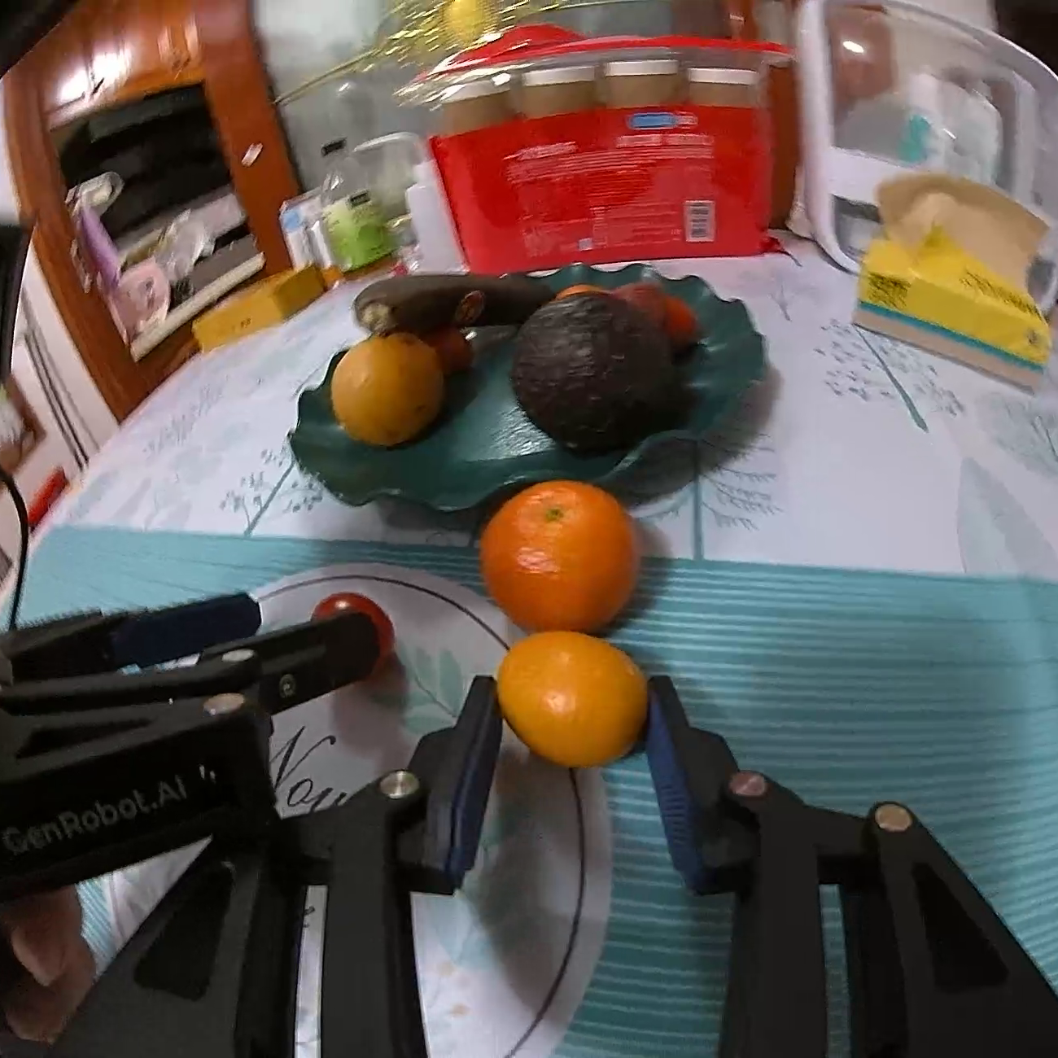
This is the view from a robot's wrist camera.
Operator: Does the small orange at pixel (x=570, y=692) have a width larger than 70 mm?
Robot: No.
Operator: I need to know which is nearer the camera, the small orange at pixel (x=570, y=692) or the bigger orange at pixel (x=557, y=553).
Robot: The small orange is closest.
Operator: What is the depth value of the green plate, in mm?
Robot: 210 mm or so.
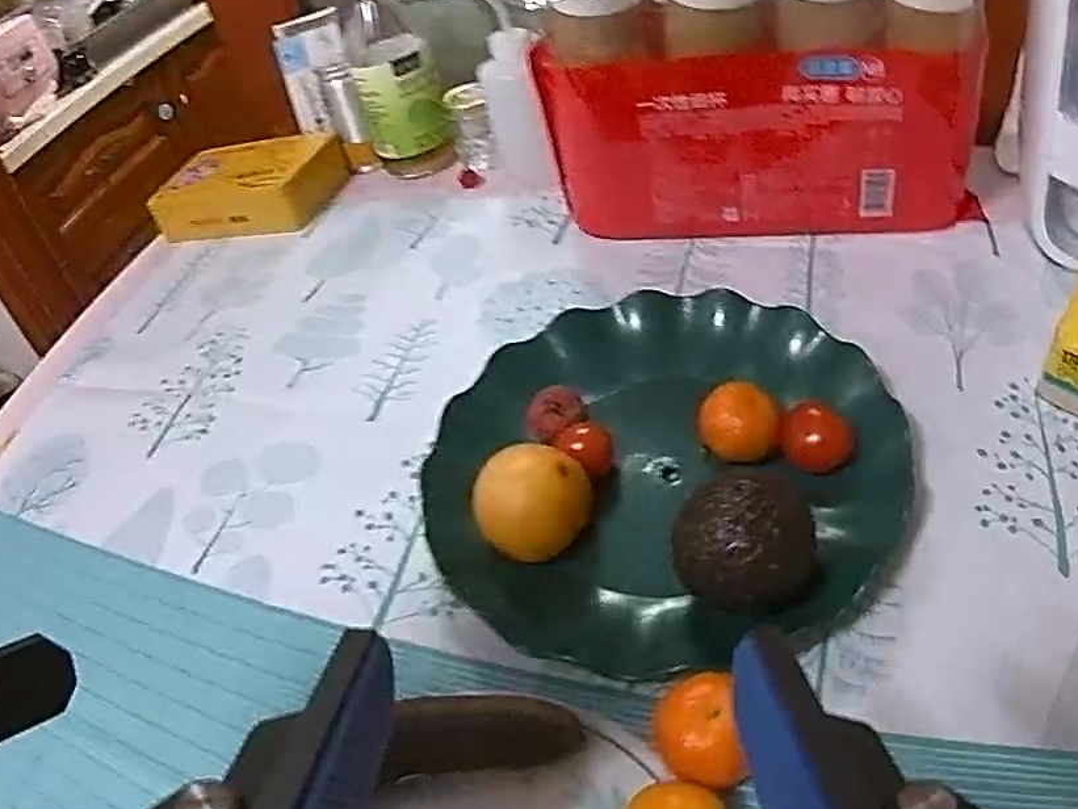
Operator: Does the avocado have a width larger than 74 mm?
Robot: No.
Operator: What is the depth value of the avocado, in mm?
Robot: 309 mm or so.
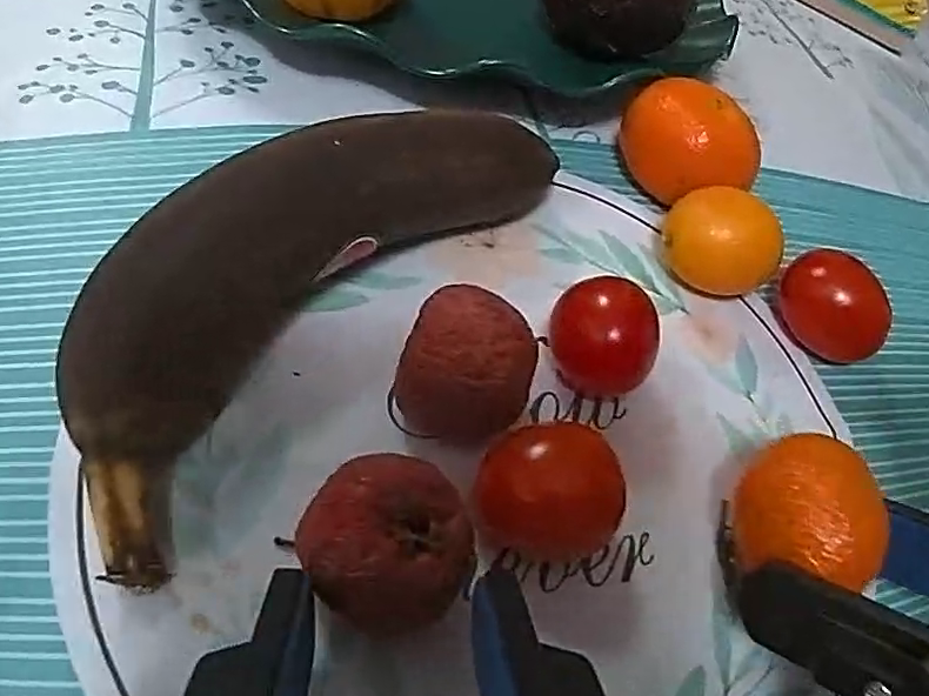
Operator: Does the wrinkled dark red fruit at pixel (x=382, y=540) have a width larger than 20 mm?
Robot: Yes.
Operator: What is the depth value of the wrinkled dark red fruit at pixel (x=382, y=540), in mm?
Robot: 117 mm or so.
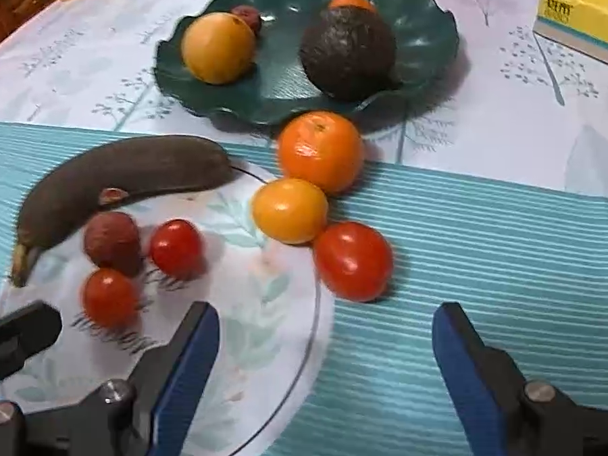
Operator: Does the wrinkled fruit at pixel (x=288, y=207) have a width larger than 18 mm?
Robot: Yes.
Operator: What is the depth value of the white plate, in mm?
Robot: 183 mm or so.
